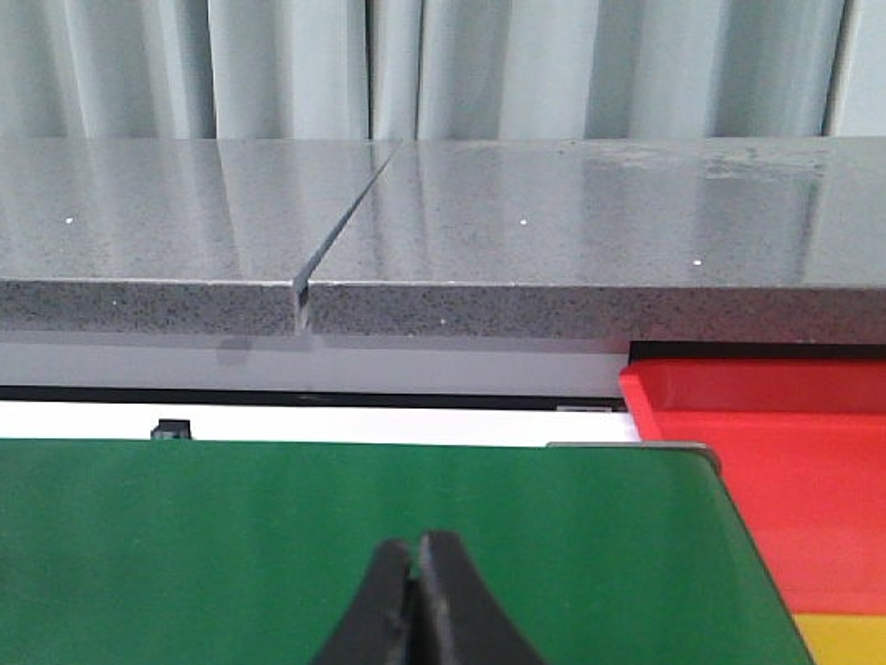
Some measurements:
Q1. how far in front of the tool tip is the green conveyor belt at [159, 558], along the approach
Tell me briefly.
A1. It's 17.4cm.

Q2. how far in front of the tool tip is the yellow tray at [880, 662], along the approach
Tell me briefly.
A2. It's 18.0cm.

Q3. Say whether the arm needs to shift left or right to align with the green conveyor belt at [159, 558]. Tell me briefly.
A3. Left, that's it.

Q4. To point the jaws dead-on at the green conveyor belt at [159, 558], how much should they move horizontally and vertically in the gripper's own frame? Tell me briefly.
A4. It's 10.1cm left and 10.6cm down in the gripper's frame.

